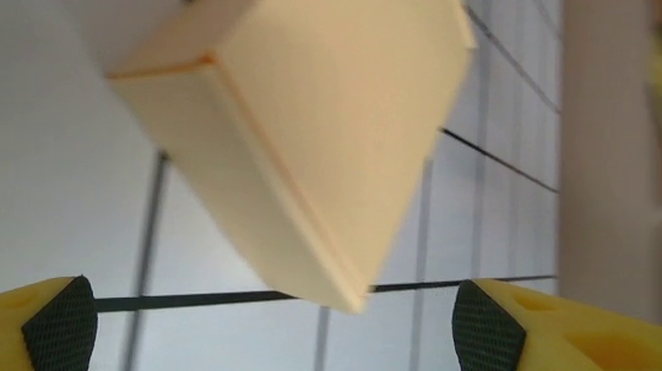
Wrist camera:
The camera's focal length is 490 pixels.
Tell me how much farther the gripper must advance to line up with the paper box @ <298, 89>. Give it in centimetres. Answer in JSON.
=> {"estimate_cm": 6.0}
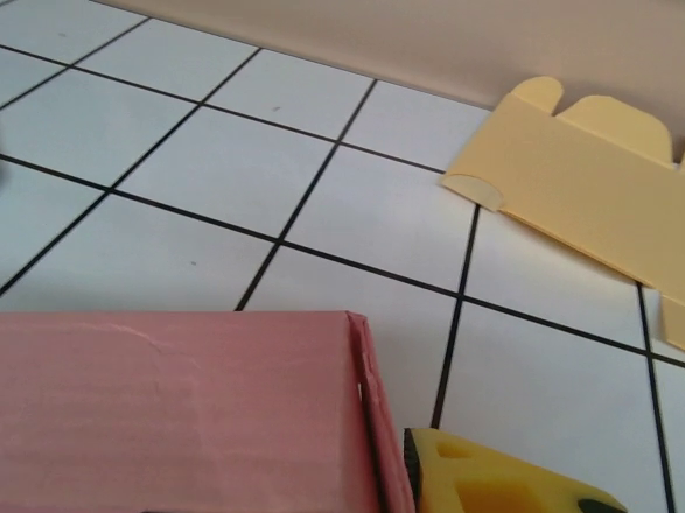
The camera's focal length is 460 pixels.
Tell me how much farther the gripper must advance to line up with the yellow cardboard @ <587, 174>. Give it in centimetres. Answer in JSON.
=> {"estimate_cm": 25.3}
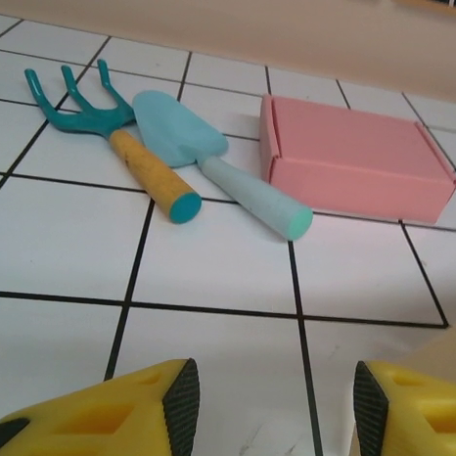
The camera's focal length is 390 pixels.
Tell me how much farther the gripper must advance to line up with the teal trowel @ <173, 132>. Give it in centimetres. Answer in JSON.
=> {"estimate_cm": 26.0}
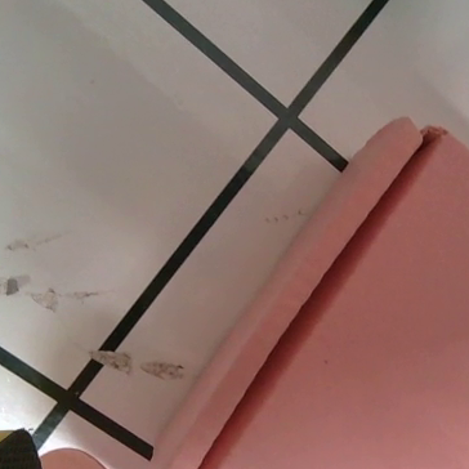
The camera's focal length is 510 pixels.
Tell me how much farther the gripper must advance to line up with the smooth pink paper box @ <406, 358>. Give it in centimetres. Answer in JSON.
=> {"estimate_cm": 3.3}
